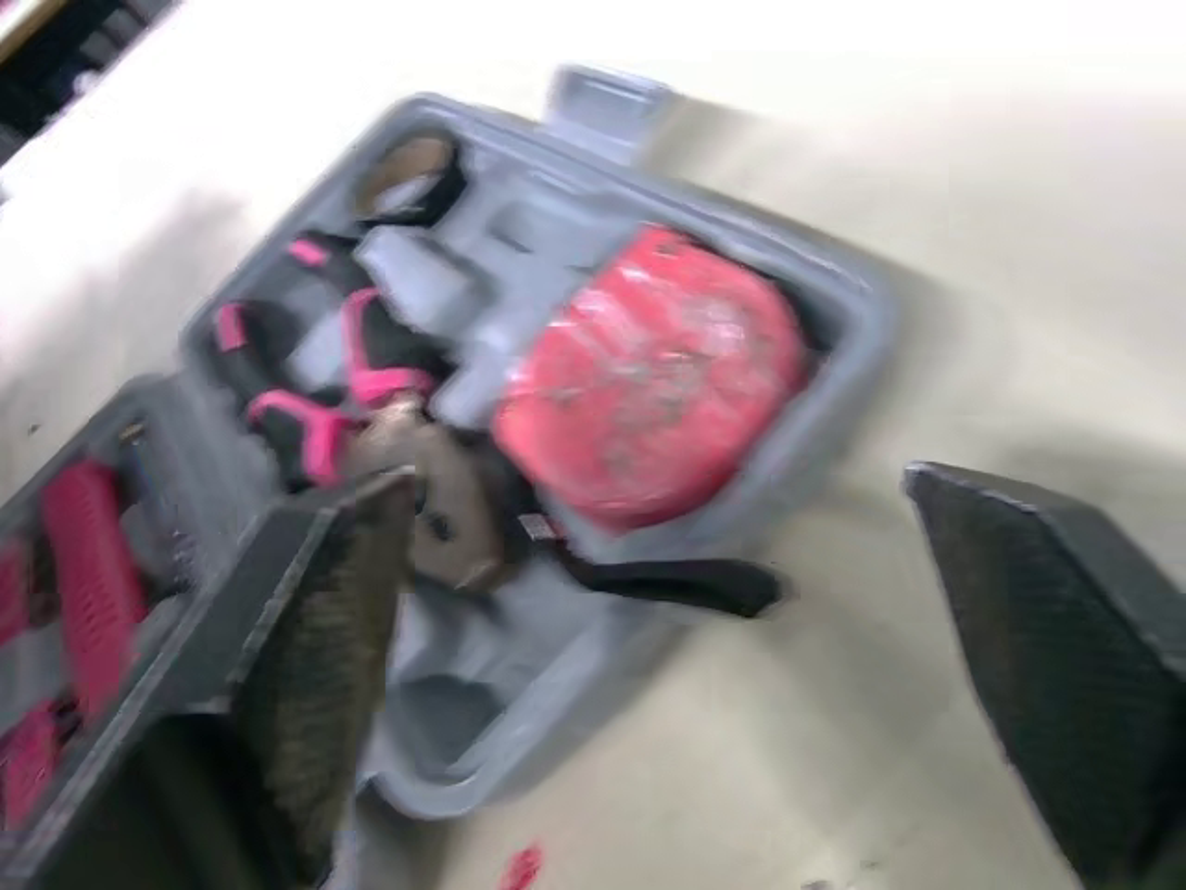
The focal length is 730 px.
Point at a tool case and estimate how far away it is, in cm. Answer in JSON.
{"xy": [845, 343], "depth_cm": 11.9}
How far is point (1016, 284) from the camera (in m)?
0.123
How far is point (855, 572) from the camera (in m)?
0.114
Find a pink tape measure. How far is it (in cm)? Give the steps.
Pixel: (651, 401)
Opposite edges: (561, 502), (743, 268)
Size in pixels = √((743 - 561)² + (502 - 268)²) = 296 px
Real size ≈ 5.5 cm
Distance from the camera = focal length × real size / size in pixels = 730 × 5.5 / 296 = 13.6 cm
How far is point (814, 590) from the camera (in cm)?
11.6
